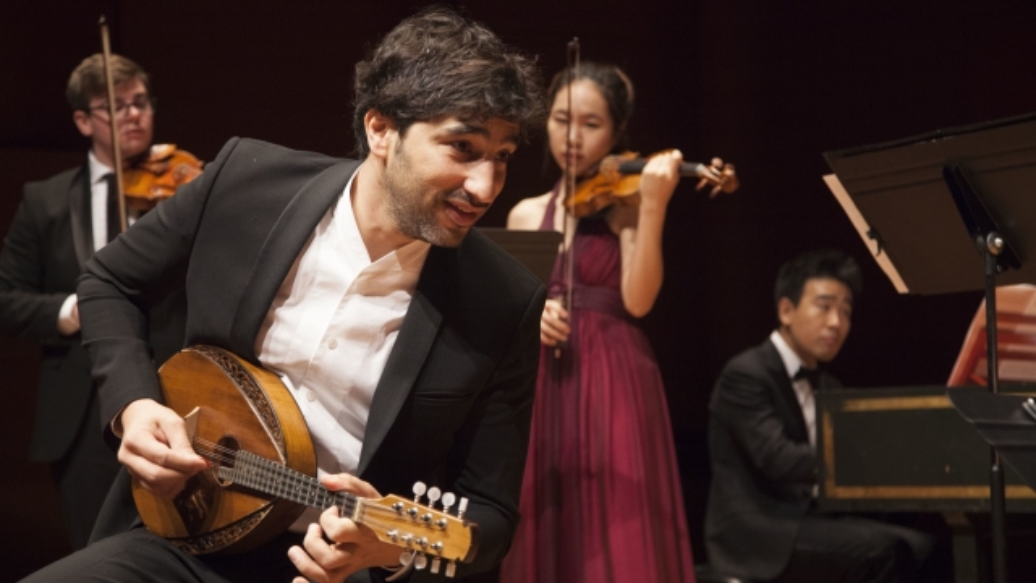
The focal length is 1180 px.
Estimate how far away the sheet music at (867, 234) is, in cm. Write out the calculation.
Endpoints: (828, 174), (905, 293)
Real span ~ 37.0 cm
Apparent span = sqrt((905 - 828)**2 + (293 - 174)**2) = 142 px
Distance from the camera = focal length * real span / apparent span = 1180 * 37.0 / 142 = 307.5 cm
